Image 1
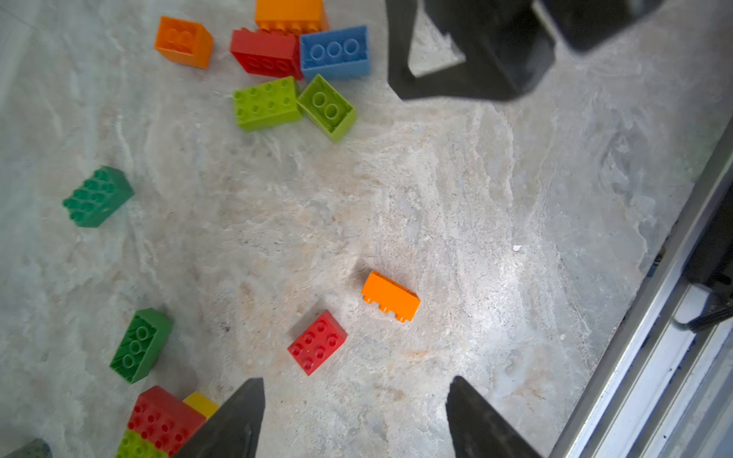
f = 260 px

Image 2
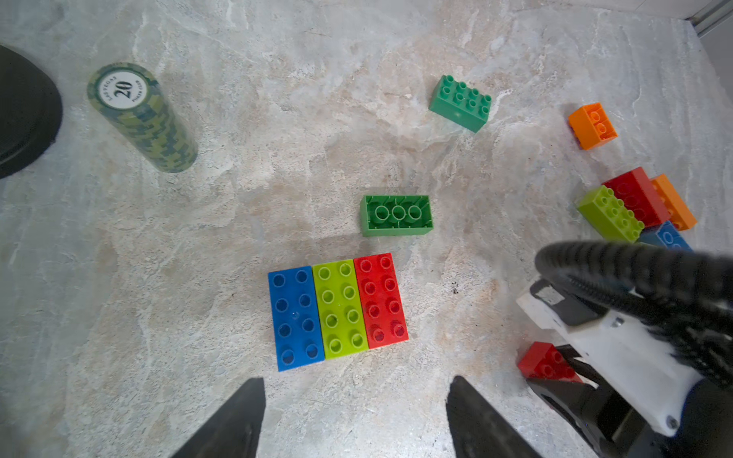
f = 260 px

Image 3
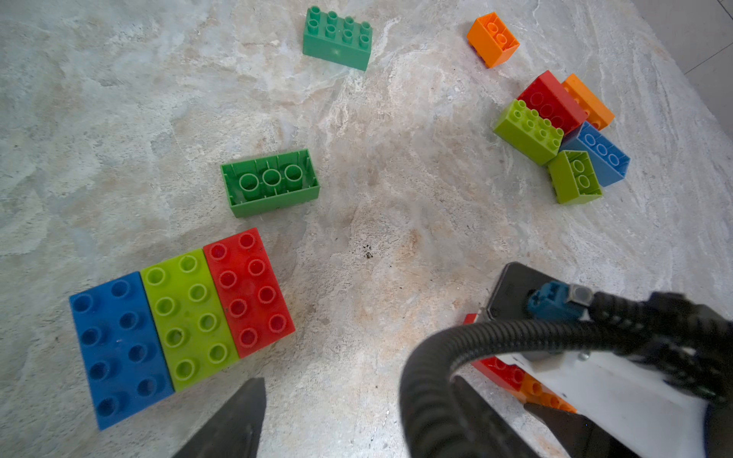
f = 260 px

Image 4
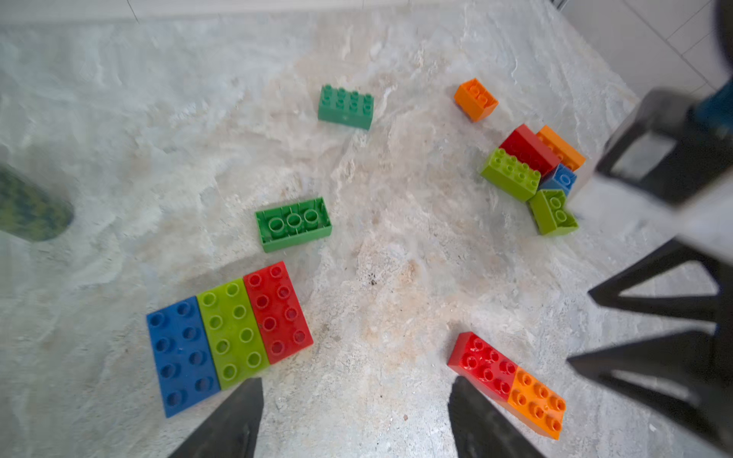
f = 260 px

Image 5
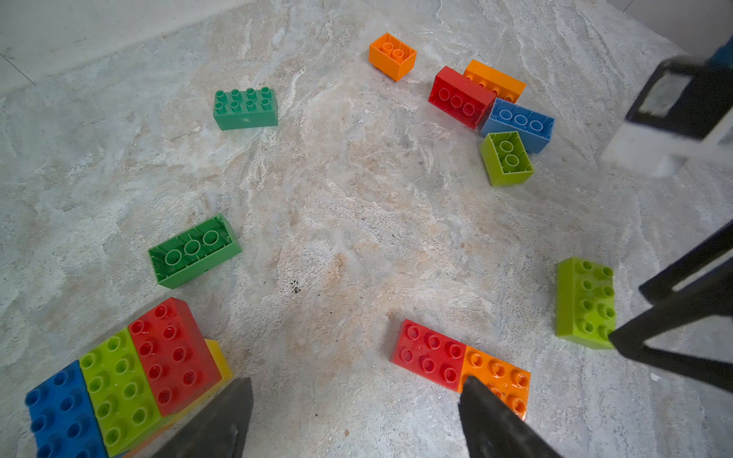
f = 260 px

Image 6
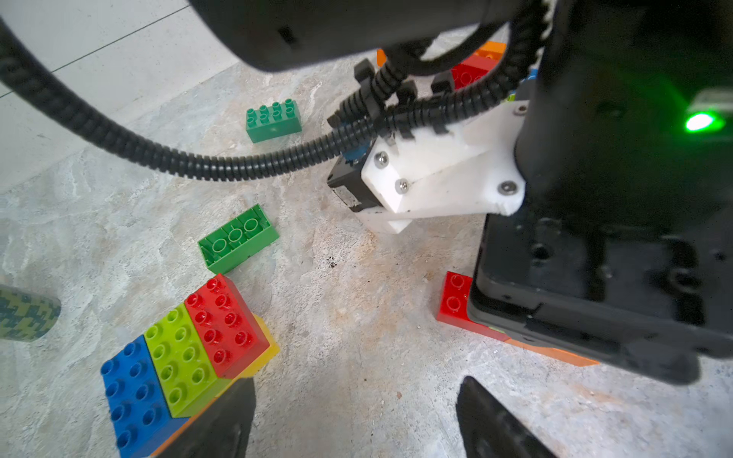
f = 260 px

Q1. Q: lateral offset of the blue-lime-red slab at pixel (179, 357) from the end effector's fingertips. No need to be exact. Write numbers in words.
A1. Left twelve centimetres

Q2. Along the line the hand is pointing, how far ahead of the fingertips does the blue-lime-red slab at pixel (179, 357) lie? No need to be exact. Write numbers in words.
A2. Five centimetres

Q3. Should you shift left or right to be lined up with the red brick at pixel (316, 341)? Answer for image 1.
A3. Left

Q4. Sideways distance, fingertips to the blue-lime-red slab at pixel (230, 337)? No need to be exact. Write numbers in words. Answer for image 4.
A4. Left eight centimetres

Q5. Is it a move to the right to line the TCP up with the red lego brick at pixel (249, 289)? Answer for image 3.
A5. No

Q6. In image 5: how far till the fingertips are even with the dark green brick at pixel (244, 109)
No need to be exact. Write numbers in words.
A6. Twenty-four centimetres

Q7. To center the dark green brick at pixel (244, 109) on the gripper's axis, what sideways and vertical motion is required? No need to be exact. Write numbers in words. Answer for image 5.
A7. Left twelve centimetres; up eight centimetres

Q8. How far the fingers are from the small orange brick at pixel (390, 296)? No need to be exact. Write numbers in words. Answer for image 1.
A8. Thirteen centimetres

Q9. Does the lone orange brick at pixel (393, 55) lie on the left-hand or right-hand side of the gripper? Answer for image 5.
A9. Right

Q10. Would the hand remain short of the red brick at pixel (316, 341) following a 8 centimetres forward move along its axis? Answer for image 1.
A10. Yes

